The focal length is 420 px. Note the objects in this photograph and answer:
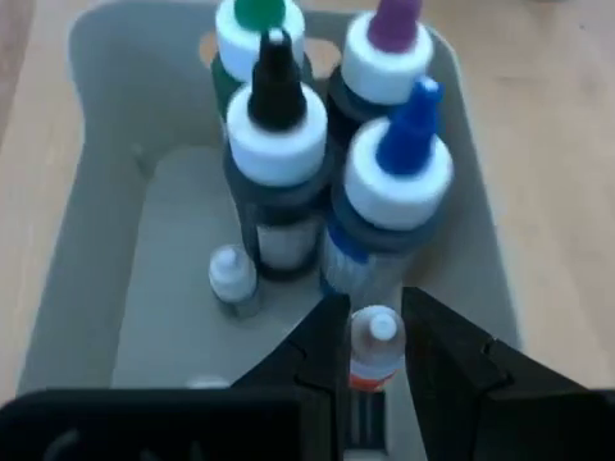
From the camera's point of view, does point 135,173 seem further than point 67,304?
Yes

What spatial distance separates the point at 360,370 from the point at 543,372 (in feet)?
0.175

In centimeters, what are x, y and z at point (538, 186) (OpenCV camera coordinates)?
(13.1, -2.5, 22.5)

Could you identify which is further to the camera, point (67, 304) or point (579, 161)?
point (579, 161)

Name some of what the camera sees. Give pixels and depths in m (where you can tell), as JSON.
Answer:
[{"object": "clear tray", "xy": [96, 168]}, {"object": "tiny bottle", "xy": [232, 274], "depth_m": 0.155}, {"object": "small red-bodied food coloring bottle", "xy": [372, 348], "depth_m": 0.098}]

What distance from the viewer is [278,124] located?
4.37 inches

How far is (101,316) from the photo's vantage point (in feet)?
0.543

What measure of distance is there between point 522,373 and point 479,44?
0.274m

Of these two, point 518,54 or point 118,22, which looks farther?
point 518,54

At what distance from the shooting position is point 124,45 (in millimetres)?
165

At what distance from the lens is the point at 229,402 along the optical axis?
0.116 ft

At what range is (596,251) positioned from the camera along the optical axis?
0.685 feet

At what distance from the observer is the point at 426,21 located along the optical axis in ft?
0.920

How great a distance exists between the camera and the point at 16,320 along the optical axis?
181mm

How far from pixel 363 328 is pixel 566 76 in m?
0.264

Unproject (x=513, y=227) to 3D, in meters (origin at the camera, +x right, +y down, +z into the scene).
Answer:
(0.110, -0.002, 0.213)

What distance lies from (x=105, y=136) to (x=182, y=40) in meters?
0.050

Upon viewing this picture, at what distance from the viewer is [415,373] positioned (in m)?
0.088
